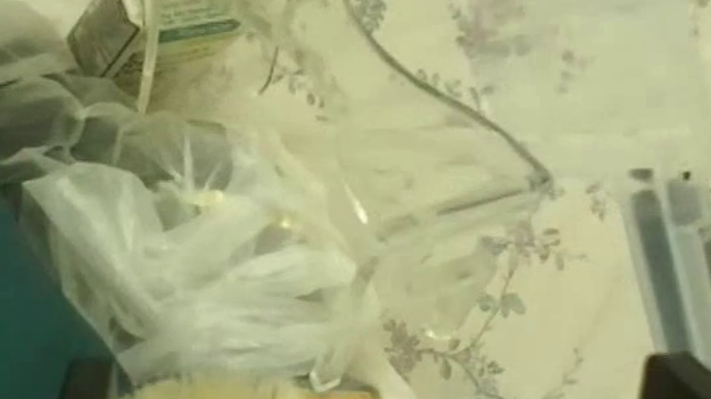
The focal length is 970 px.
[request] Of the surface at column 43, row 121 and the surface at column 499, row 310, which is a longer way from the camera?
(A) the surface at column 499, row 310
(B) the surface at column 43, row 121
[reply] A
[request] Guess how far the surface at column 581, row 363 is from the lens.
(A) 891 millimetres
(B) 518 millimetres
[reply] B
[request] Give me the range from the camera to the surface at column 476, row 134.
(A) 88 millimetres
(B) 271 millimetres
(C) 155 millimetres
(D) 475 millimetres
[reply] D
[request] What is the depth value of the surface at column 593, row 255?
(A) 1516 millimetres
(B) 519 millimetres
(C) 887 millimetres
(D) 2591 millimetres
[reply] B
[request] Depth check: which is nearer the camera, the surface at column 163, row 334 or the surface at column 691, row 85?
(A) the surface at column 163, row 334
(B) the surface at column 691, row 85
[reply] A
